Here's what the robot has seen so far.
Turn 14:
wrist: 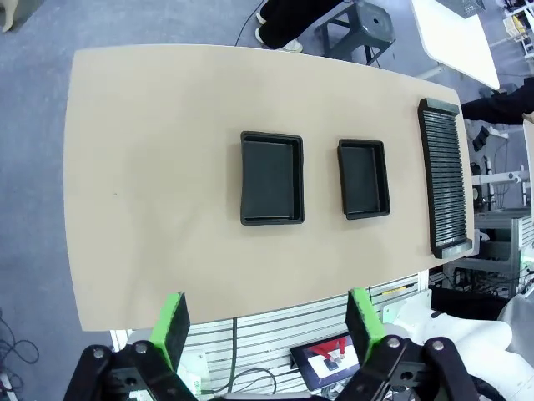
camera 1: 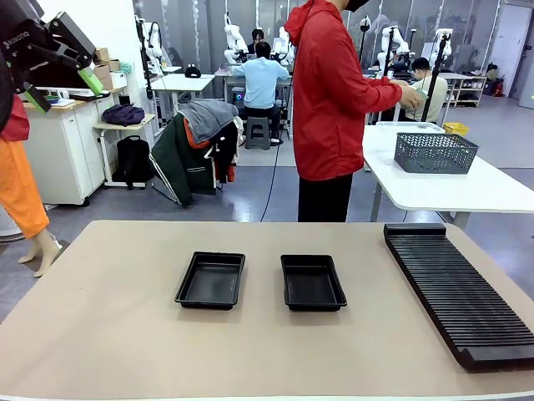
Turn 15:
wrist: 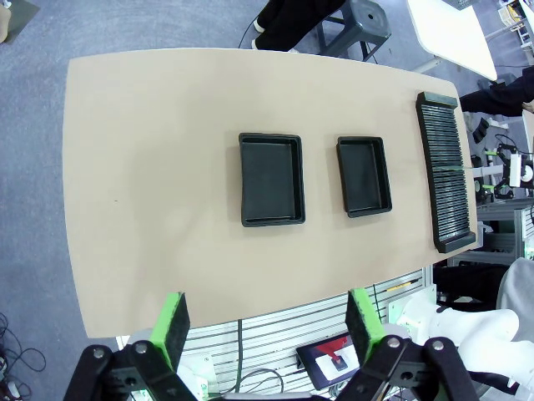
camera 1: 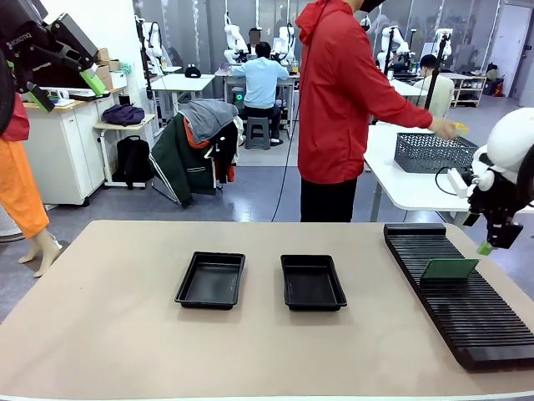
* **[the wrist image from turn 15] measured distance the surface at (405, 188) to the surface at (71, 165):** 81.6 centimeters
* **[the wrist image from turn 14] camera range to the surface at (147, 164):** 55.9 centimeters
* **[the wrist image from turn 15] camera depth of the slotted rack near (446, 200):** 80.1 centimeters
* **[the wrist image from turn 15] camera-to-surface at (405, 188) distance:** 77.0 centimeters
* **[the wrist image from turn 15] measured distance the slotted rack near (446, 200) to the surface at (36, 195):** 171.7 centimeters
